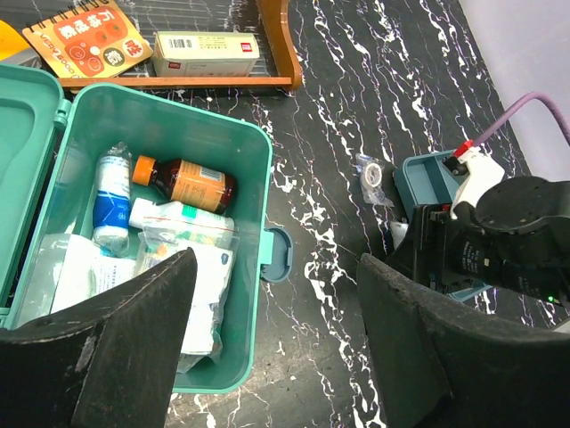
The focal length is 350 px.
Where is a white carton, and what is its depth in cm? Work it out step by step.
Position in the image: (207, 53)
Edges: (153, 54), (259, 54)
Apparent size = 259 - 153 = 106 px
Actual size ≈ 12.0 cm
Depth = focal length * actual size / apparent size = 350 * 12.0 / 106 = 39.6 cm
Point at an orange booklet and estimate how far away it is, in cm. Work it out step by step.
Position in the image: (89, 40)
Edges: (45, 62), (134, 26)
Apparent size = sqrt((134 - 45)^2 + (62 - 26)^2) = 96 px
Actual size ≈ 10.5 cm
Depth = focal length * actual size / apparent size = 350 * 10.5 / 96 = 38.3 cm
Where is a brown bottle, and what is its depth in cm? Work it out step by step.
Position in the image: (191, 183)
Edges: (135, 167), (233, 196)
Apparent size = sqrt((233 - 135)^2 + (196 - 167)^2) = 102 px
Actual size ≈ 10.1 cm
Depth = focal length * actual size / apparent size = 350 * 10.1 / 102 = 34.7 cm
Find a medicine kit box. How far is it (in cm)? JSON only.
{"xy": [264, 205], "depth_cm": 28.7}
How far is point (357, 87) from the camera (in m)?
0.545
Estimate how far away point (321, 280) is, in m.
0.432
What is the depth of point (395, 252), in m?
0.428
